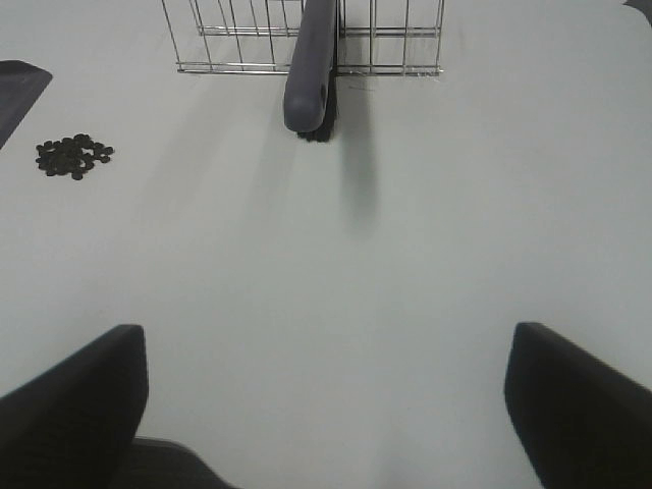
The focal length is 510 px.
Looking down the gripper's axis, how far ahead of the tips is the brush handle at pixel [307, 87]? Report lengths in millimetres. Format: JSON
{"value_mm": 248}
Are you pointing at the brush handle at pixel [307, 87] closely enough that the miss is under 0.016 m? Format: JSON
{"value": false}
